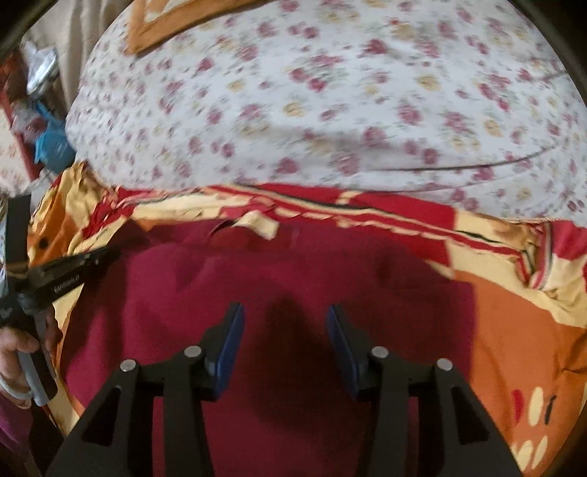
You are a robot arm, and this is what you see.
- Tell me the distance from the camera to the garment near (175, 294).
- It's 15.7 centimetres away.
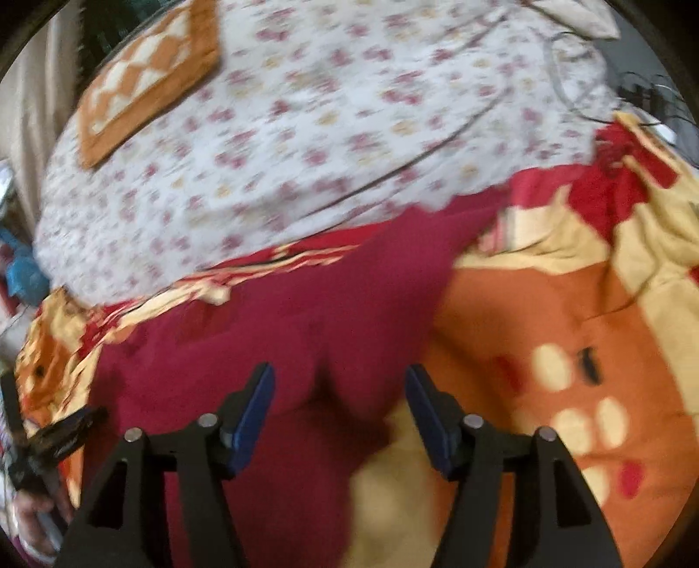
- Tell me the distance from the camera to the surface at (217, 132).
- It's 32.4 centimetres away.
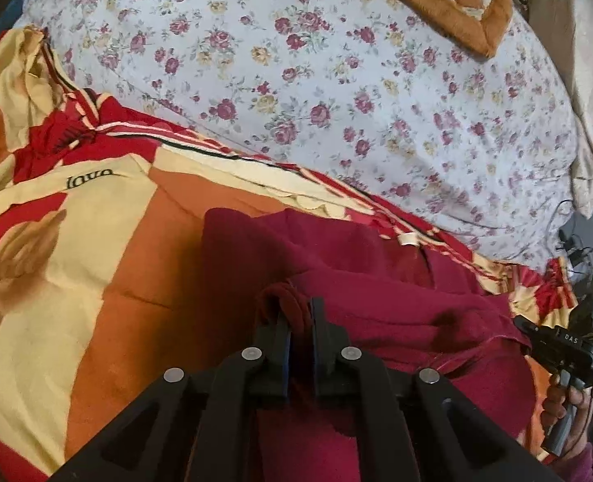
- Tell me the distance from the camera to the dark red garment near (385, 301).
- It's 17.1 centimetres away.
